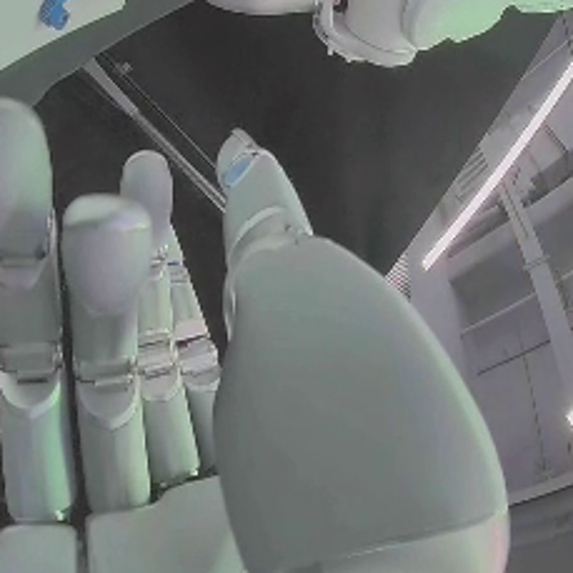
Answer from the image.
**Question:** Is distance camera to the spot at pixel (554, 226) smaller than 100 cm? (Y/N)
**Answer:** N

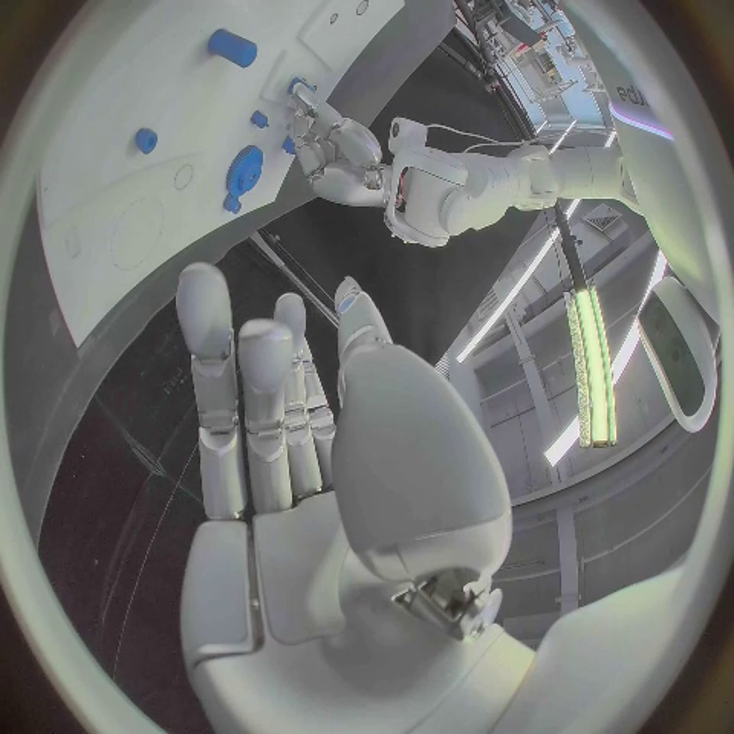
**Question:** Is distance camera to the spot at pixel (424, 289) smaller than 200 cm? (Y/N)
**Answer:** Y

